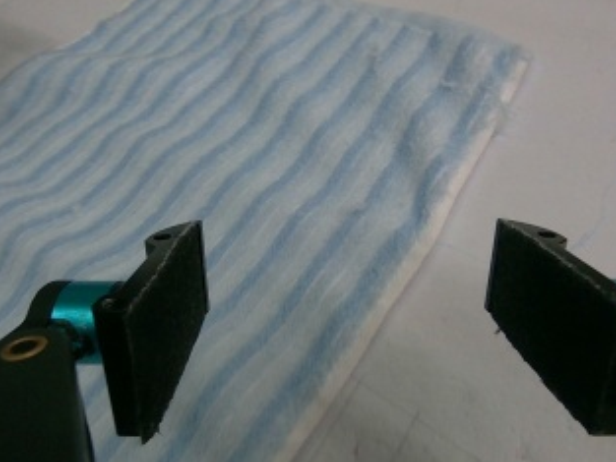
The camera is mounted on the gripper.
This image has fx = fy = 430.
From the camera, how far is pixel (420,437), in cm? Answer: Around 12.8 centimetres
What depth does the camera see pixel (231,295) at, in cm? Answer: Around 16.1 centimetres
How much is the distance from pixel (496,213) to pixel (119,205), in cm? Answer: Around 16.1 centimetres
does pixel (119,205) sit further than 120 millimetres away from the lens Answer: Yes
